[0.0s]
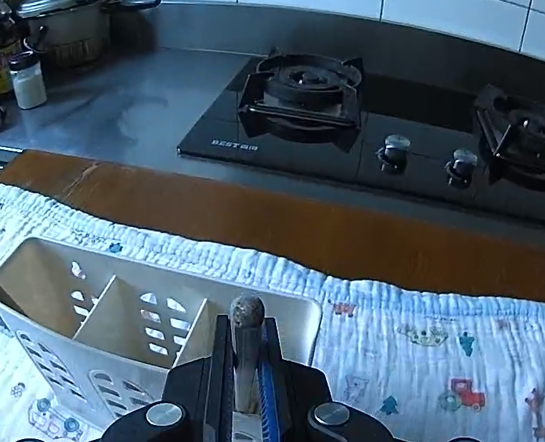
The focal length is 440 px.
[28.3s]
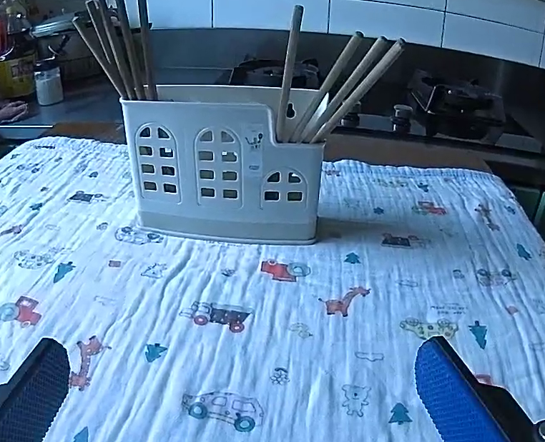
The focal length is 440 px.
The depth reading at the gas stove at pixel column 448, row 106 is 35.9 in.
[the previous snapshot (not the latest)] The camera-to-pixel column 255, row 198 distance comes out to 21.5 in.
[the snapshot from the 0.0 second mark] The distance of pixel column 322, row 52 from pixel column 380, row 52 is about 5.1 in.
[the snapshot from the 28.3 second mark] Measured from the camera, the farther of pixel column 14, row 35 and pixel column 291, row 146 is pixel column 14, row 35.
